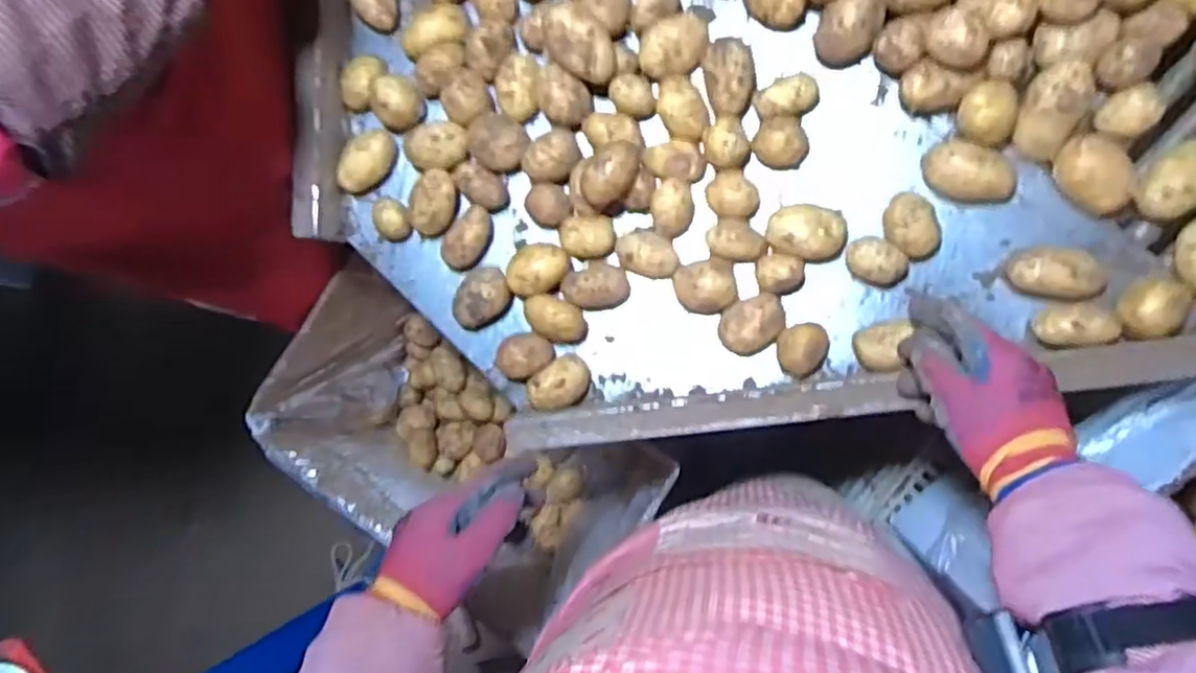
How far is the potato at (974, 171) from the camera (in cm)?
56.6
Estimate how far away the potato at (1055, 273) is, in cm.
55.4
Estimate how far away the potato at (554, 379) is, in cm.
61.9
